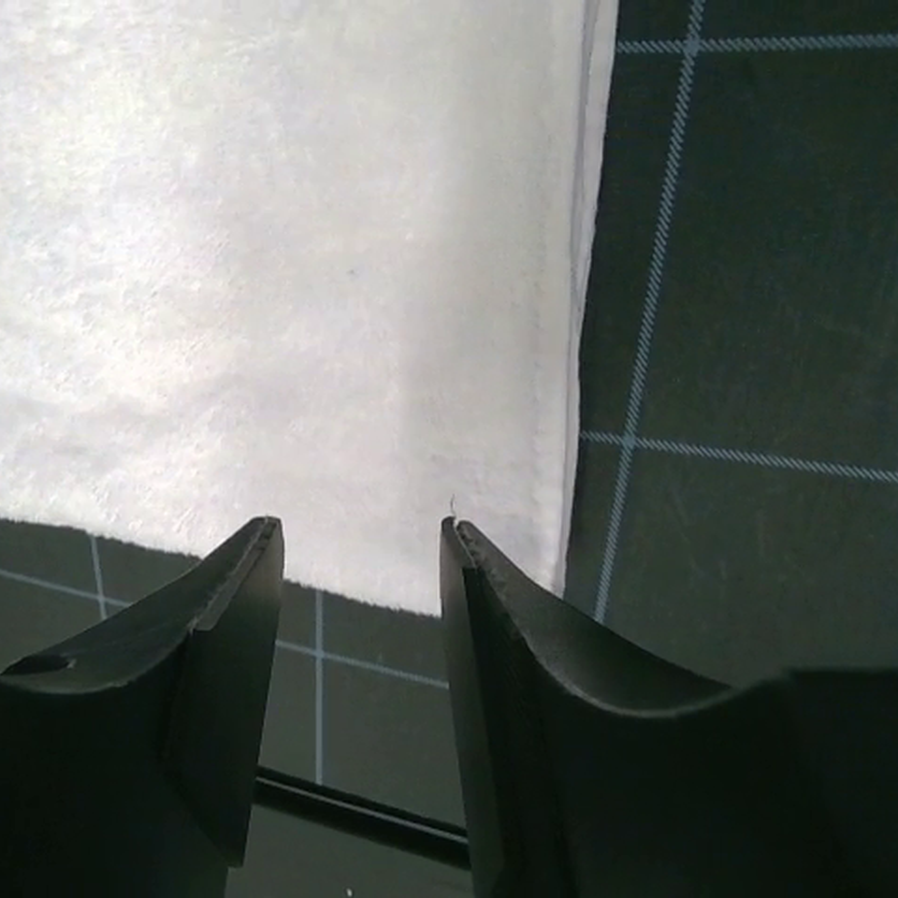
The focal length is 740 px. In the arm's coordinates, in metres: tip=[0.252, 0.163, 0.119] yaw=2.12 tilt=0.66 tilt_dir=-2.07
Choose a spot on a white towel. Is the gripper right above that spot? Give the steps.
White towel: pixel (154, 272)
Where the gripper would land: (462, 428)
Offset right in the image ≈ -0.107 m
Offset up in the image ≈ 0.043 m
Image right, in the arm's axes = (cos(yaw), sin(yaw)) = (cos(2.12), sin(2.12)) = (-0.522, 0.853)
Image up, in the arm's axes = (-sin(yaw), cos(yaw)) = (-0.853, -0.522)
Move = offset right * image right + offset up * image up = -0.107 * (-0.522, 0.853) + 0.043 * (-0.853, -0.522) = (0.019, -0.114) m
Target = tip + move = (0.252, 0.163) + (0.019, -0.114) = (0.271, 0.049) m
Distance to move = sqrt(0.019^2 + (-0.114)^2) = 0.116 m
Lined up (within 0.02 m)? 0.116 >= 0.02, so no
